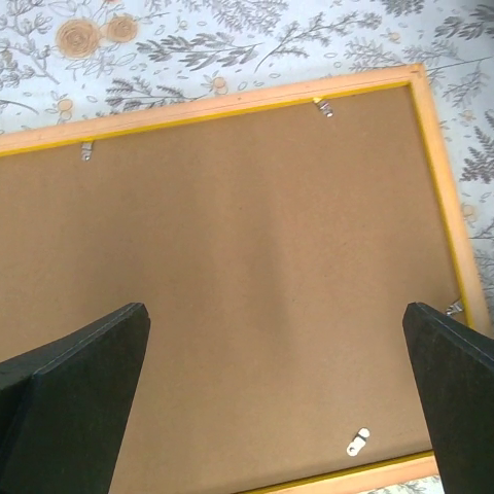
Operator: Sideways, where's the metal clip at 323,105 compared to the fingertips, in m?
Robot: Right by 0.036 m.
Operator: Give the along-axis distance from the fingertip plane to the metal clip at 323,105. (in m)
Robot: About 0.274 m.
